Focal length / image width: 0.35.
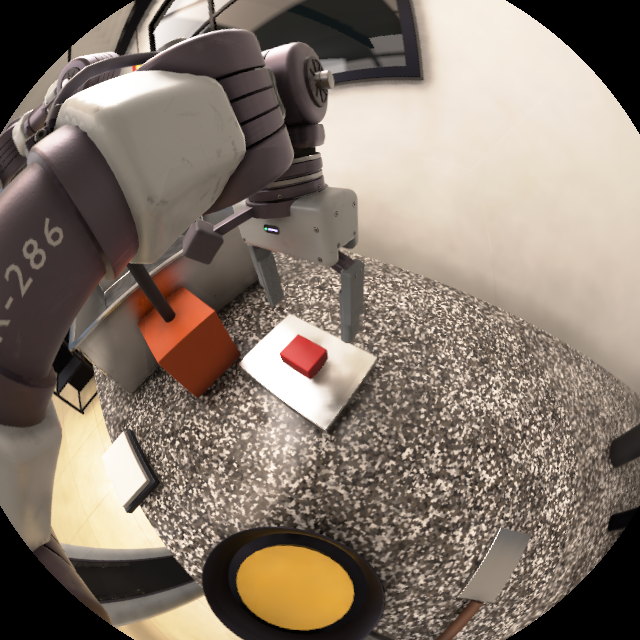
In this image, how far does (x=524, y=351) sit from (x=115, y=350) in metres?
0.679

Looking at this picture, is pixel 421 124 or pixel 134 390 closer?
pixel 134 390

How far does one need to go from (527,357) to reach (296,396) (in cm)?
38.6

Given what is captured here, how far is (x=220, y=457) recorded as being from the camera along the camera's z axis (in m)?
0.226

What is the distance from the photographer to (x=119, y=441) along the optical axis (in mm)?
208

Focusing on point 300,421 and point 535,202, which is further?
point 535,202

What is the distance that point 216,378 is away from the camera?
30.5cm

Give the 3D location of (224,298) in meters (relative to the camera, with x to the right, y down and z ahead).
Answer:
(-0.186, -0.042, 0.406)

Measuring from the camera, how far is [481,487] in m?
0.160

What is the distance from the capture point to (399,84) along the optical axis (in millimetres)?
314

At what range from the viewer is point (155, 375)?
318mm

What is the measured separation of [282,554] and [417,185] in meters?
0.792

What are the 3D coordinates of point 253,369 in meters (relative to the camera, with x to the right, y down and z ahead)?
(-0.092, 0.069, 0.294)

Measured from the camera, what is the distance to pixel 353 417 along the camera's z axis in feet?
0.831

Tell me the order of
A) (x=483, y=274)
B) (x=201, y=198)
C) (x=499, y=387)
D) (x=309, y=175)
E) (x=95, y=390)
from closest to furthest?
(x=201, y=198)
(x=309, y=175)
(x=499, y=387)
(x=483, y=274)
(x=95, y=390)

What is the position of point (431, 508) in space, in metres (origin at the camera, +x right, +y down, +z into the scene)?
(0.123, 0.207, 0.161)

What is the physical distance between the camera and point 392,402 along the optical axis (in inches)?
10.23

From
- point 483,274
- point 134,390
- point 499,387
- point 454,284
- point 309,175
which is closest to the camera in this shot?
point 309,175

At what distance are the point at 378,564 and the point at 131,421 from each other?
0.411 meters

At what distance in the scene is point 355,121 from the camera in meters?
0.464

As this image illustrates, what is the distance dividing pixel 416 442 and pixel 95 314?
699 mm

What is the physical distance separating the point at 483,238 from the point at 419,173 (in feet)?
0.839
